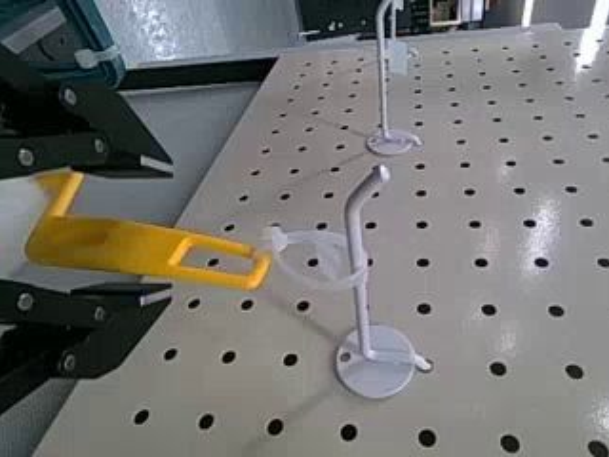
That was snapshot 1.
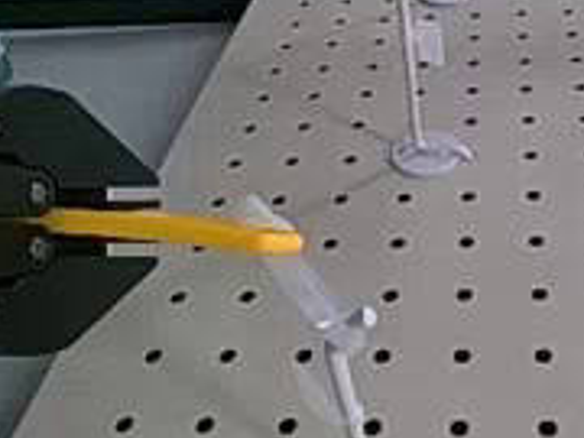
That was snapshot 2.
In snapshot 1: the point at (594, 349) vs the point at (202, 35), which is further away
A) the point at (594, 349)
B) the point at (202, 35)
B) the point at (202, 35)

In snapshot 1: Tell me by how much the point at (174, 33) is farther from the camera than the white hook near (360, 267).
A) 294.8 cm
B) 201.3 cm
B) 201.3 cm

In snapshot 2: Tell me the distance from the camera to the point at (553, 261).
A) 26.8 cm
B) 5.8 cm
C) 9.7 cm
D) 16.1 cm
A) 26.8 cm

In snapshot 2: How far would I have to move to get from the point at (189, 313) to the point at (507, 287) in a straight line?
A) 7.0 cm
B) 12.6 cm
B) 12.6 cm

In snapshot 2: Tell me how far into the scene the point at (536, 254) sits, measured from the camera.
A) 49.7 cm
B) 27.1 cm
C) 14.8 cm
B) 27.1 cm

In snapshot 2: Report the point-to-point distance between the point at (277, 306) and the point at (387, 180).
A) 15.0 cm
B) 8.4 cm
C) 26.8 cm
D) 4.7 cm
B) 8.4 cm

